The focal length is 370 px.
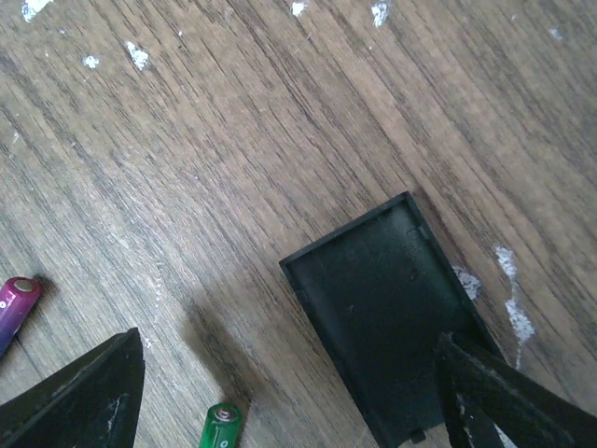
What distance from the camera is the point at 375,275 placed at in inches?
4.07

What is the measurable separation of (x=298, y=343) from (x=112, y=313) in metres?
0.06

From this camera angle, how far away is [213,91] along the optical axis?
0.364 feet

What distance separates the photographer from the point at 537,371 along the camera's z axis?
9.8cm

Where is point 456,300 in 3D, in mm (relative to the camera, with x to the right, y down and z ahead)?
(44, 21, 100)

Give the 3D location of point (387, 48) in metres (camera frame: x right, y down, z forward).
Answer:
(0.026, -0.050, 0.102)

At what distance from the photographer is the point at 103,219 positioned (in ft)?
0.39

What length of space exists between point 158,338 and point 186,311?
0.01 meters

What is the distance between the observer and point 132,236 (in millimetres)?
117

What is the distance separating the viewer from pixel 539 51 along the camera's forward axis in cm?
9.6

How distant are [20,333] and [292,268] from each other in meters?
0.10

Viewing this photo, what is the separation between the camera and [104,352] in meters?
0.08

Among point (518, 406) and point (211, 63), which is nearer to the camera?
point (518, 406)

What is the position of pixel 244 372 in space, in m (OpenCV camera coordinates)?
(-0.016, 0.046, 0.112)

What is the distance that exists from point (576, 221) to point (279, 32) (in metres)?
0.10

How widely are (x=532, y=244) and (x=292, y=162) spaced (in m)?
0.07

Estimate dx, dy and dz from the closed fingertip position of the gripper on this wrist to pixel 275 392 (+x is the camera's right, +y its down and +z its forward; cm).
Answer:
(-0.8, 1.7, 1.5)

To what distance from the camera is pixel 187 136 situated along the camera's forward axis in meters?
0.11

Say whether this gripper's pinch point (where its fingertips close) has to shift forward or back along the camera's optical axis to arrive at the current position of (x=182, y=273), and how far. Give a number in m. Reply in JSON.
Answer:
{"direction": "forward", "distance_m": 0.019}

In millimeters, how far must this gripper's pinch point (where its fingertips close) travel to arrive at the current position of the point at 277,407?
27

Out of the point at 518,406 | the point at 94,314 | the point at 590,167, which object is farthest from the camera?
the point at 94,314

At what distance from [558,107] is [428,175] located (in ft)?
0.12

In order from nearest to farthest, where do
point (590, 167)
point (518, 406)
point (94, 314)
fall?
point (518, 406)
point (590, 167)
point (94, 314)

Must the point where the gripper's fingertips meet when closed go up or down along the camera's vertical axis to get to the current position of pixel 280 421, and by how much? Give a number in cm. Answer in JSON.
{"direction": "down", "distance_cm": 2.6}

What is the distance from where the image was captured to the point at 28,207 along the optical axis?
0.12 metres
